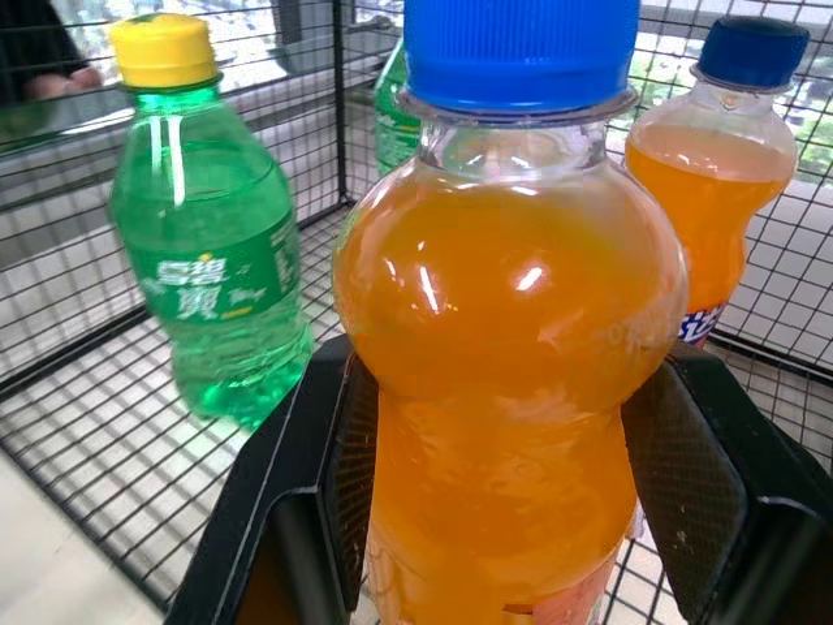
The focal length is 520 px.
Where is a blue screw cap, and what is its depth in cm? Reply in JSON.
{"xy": [518, 50], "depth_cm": 5.8}
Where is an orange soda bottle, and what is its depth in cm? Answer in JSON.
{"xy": [510, 378], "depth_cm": 6.8}
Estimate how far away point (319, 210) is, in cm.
41.0
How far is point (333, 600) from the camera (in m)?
0.07
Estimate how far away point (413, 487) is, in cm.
9.1
